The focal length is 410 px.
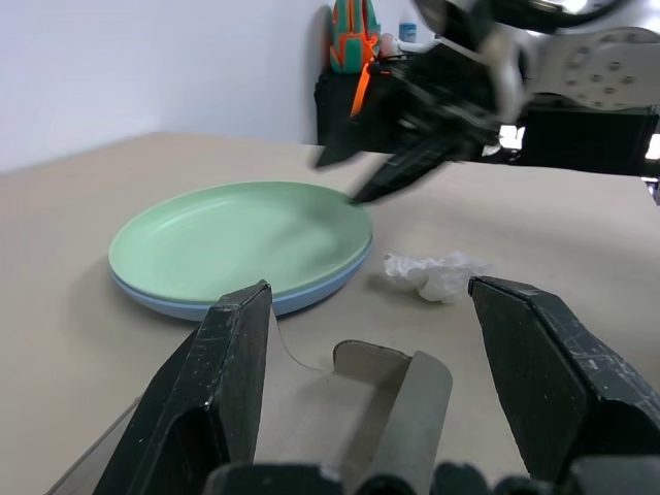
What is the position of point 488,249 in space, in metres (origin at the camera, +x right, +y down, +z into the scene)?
(0.123, -0.002, 0.319)

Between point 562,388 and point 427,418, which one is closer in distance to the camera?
point 562,388

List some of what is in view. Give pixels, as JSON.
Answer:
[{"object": "light blue plate", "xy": [206, 306]}]

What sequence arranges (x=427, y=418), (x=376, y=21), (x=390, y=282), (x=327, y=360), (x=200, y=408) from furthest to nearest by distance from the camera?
(x=376, y=21) > (x=390, y=282) > (x=327, y=360) > (x=427, y=418) > (x=200, y=408)

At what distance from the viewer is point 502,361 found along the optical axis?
8.7 cm

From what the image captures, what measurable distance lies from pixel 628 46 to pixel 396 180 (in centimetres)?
15.4

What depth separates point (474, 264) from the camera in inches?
9.38

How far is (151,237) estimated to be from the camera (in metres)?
0.33

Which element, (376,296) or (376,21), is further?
(376,21)

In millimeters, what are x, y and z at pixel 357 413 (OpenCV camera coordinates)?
(12, 72, 181)

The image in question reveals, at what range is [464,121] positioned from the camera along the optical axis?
9.31 inches

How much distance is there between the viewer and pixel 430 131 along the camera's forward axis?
0.25 metres

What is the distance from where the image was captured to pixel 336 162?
0.27 meters

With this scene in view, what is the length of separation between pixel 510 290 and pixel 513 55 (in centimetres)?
18.7

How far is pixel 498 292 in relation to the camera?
90mm

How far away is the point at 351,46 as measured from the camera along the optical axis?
3.268 feet

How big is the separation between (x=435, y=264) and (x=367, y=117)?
105 millimetres

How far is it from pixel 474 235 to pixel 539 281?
7.0 centimetres
